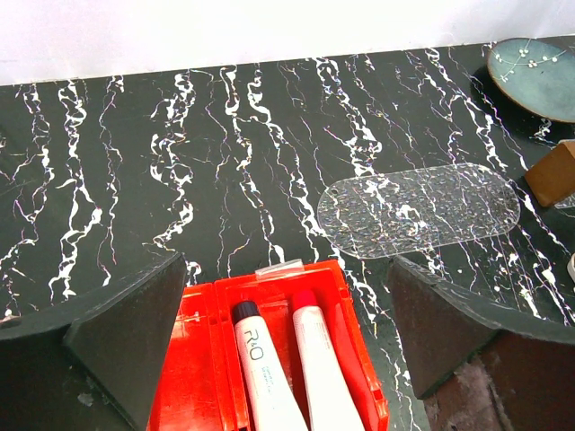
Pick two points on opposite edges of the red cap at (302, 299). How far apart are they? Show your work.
Real size ≈ 2.6 cm
Edges: (292, 302), (315, 296)
Size in the image = sqrt((315 - 292)^2 + (302 - 296)^2) = 24 px
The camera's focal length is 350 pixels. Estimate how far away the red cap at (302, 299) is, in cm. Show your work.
Distance = focal length * real size / size in the image = 350 * 2.6 / 24 = 37.9 cm
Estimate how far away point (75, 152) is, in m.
0.46
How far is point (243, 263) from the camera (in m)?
0.41
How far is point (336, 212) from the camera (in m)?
0.46
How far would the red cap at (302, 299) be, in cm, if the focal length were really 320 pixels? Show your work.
Distance = focal length * real size / size in the image = 320 * 2.6 / 24 = 34.7 cm
